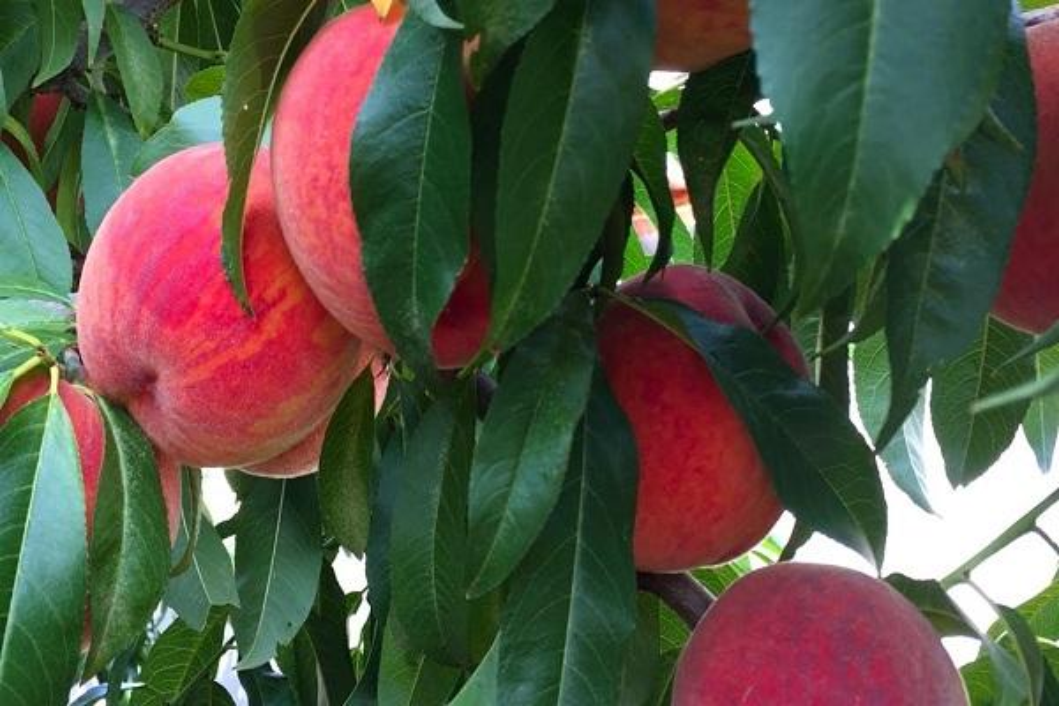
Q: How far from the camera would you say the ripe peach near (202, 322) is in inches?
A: 24.7 inches
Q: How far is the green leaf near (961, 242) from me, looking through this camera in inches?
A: 21.2 inches
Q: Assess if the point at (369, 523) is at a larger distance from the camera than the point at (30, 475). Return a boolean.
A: True
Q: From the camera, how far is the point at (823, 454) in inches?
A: 23.8 inches
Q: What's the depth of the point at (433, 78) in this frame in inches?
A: 21.4 inches
